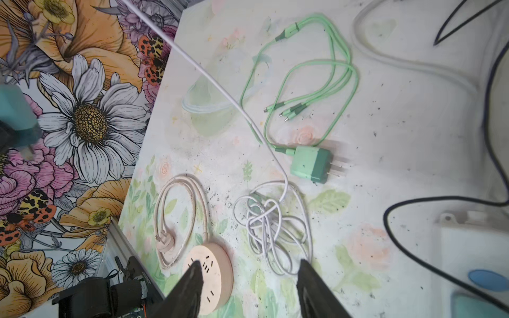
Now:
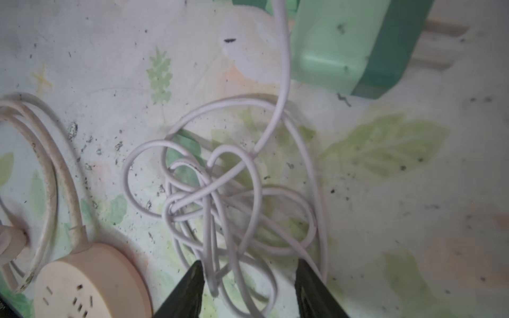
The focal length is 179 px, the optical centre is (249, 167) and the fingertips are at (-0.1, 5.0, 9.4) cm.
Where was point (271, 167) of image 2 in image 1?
[289, 208]
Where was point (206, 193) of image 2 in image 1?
[263, 216]
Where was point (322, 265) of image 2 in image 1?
[310, 251]
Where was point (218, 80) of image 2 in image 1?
[269, 173]
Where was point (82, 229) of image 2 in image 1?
[207, 234]
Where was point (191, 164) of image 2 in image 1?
[258, 205]
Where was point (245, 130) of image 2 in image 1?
[279, 193]
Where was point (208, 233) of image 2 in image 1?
[263, 234]
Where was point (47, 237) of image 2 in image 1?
[187, 239]
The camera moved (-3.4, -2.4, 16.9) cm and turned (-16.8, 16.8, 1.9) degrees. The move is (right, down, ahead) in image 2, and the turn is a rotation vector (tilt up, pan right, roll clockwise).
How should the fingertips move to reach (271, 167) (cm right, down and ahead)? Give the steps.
In image 1: (289, 208)
Lens distortion: small
With the camera's turn undone = (289, 208) rotated by (16.8, -16.8, -1.9) degrees = (236, 154)
Shift in x = 236 − 271 = -35 px
Pixels from centre = 236 − 249 = -13 px
Depth = (focal length × move right − pixels from centre × move ahead) / shift = (179 × (-3.4) − (-13) × 16.9) / (-35) = (-608.6 − (-219.7)) / (-35) = -388.9 / (-35) = 11.1 cm
Right of the camera = (x − centre x) × depth / focal length = (271 − 249) × 11.1 / 179 = 1.4 cm
Down from the camera = (y − centre y) × depth / focal length = (167 − 167) × 11.1 / 179 = 0.0 cm
From the fingertips = (right, down, depth) − fingertips = (1.4, 0.0, 11.1) − (-0.1, 5.0, 9.4) = (1.5, -5.0, 1.7) cm
Between the fingers? no
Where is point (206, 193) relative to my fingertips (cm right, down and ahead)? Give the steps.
In image 1: (263, 216)
Lens distortion: small, but non-square pixels can throw off triangulation
Estimated depth ≈ 9.3 cm
Right of the camera ≈ -2.3 cm
Down from the camera ≈ 1.2 cm
From the fingertips = (right, down, depth) − fingertips = (-2.3, 1.2, 9.3) − (-0.1, 5.0, 9.4) = (-2.2, -3.8, -0.1) cm
Between the fingers? no
